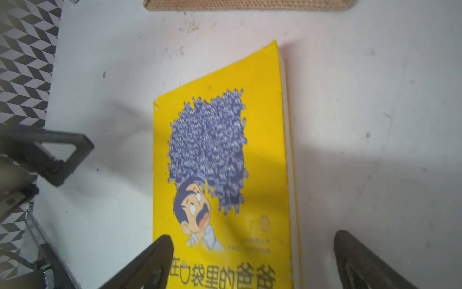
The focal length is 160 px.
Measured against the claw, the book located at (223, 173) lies left.
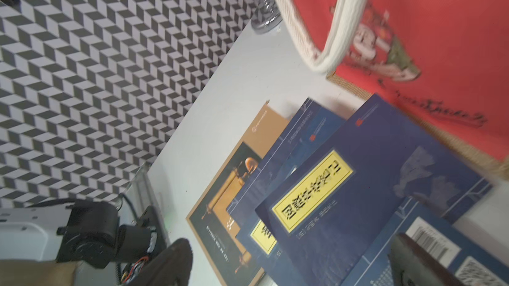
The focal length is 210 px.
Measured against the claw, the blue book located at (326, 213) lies right.
